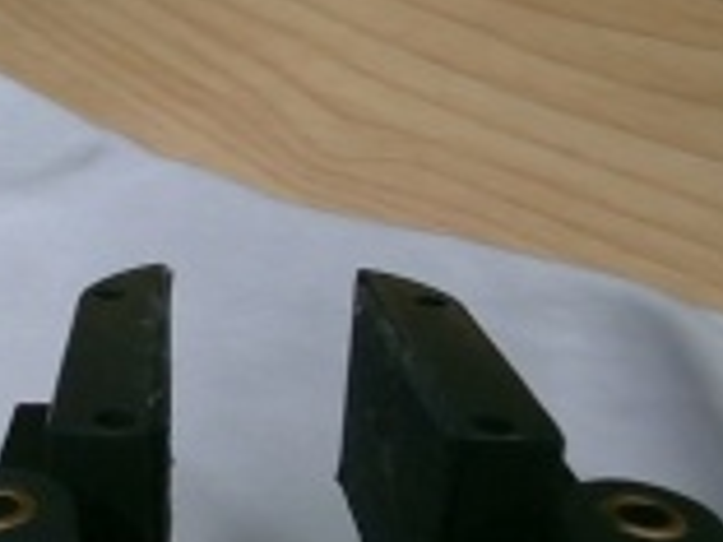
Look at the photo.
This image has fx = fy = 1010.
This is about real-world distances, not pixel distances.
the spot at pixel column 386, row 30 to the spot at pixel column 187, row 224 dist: 5.6 centimeters
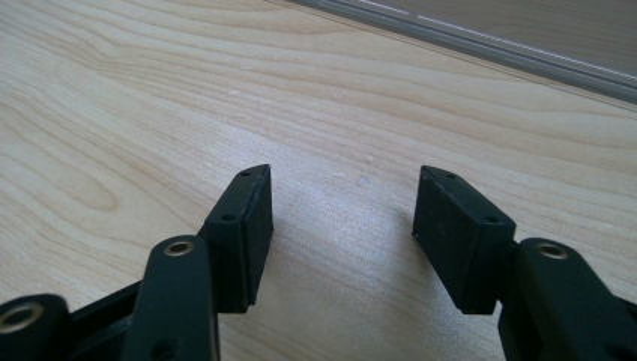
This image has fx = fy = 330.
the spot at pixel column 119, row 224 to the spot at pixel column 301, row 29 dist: 11.9 centimeters
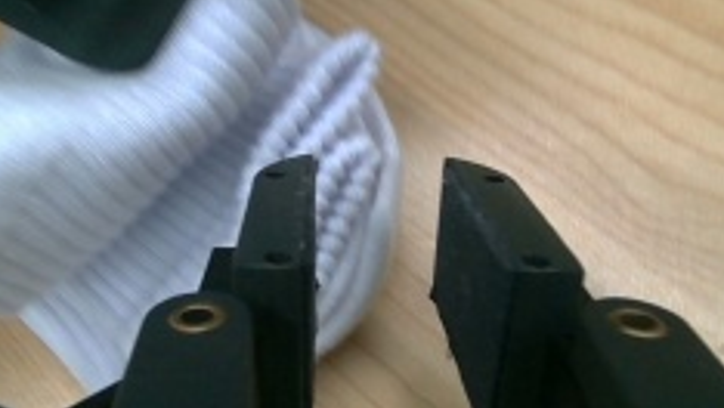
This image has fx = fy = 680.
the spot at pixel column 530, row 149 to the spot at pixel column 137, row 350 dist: 10.8 centimeters
